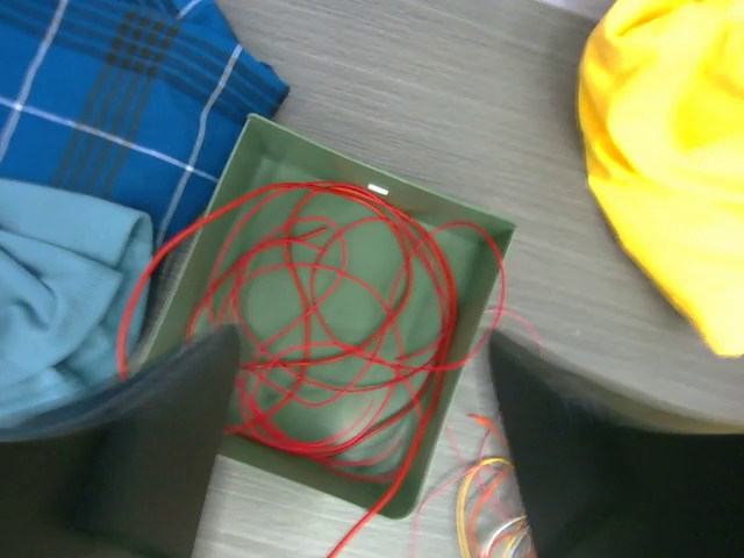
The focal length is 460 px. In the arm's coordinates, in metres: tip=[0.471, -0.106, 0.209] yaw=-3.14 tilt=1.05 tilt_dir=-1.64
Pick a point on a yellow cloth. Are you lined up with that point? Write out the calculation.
Yellow cloth: pixel (663, 64)
Spot straight below the gripper: (334, 350)
Offset right in the image: about 0.191 m
Offset up in the image: about 0.168 m
Image right, in the arm's axes = (cos(yaw), sin(yaw)) = (cos(-3.14), sin(-3.14)) = (-1.000, -0.002)
Image up, in the arm's axes = (-sin(yaw), cos(yaw)) = (0.002, -1.000)
Move = offset right * image right + offset up * image up = 0.191 * (-1.000, -0.002) + 0.168 * (0.002, -1.000) = (-0.191, -0.168) m
Goal = tip + move = (0.471, -0.106) + (-0.191, -0.168) = (0.280, -0.274) m
Length of the move = sqrt((-0.191)^2 + (-0.168)^2) = 0.254 m
Lined up (within 0.02 m)? 0.254 >= 0.02, so no
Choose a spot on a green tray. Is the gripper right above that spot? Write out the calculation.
Green tray: pixel (270, 154)
Spot straight below the gripper: (334, 350)
Offset right in the image: about -0.049 m
Offset up in the image: about 0.138 m
Image right, in the arm's axes = (cos(yaw), sin(yaw)) = (cos(-3.14), sin(-3.14)) = (-1.000, -0.002)
Image up, in the arm's axes = (-sin(yaw), cos(yaw)) = (0.002, -1.000)
Move = offset right * image right + offset up * image up = -0.049 * (-1.000, -0.002) + 0.138 * (0.002, -1.000) = (0.049, -0.138) m
Goal = tip + move = (0.471, -0.106) + (0.049, -0.138) = (0.520, -0.244) m
Length of the move = sqrt(0.049^2 + (-0.138)^2) = 0.146 m
Lined up (within 0.02 m)? 0.146 >= 0.02, so no
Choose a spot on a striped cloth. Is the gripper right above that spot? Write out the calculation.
Striped cloth: pixel (128, 95)
Spot straight below the gripper: (334, 350)
Offset right in the image: about -0.132 m
Offset up in the image: about 0.152 m
Image right, in the arm's axes = (cos(yaw), sin(yaw)) = (cos(-3.14), sin(-3.14)) = (-1.000, -0.002)
Image up, in the arm's axes = (-sin(yaw), cos(yaw)) = (0.002, -1.000)
Move = offset right * image right + offset up * image up = -0.132 * (-1.000, -0.002) + 0.152 * (0.002, -1.000) = (0.132, -0.152) m
Goal = tip + move = (0.471, -0.106) + (0.132, -0.152) = (0.603, -0.258) m
Length of the move = sqrt(0.132^2 + (-0.152)^2) = 0.201 m
Lined up (within 0.02 m)? 0.201 >= 0.02, so no
